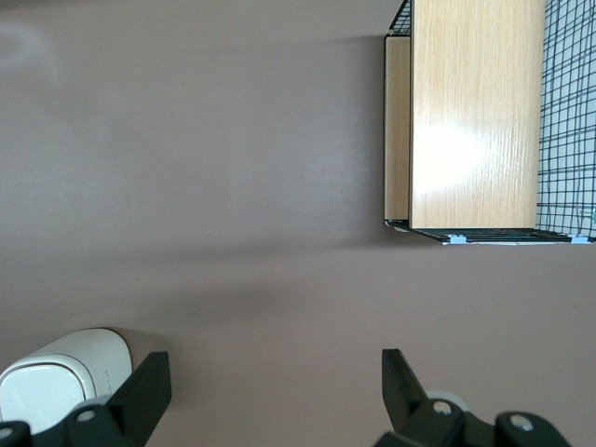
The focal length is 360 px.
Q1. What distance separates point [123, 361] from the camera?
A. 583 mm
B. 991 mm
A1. A.

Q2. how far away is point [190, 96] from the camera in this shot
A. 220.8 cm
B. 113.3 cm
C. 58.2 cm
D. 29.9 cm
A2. C.

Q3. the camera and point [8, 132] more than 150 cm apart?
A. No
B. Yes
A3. A.

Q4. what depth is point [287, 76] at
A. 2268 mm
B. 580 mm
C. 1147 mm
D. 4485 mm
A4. B.

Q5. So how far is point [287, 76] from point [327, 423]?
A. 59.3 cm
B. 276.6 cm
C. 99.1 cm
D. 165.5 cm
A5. A.

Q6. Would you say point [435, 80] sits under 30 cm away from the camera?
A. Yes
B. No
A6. B.

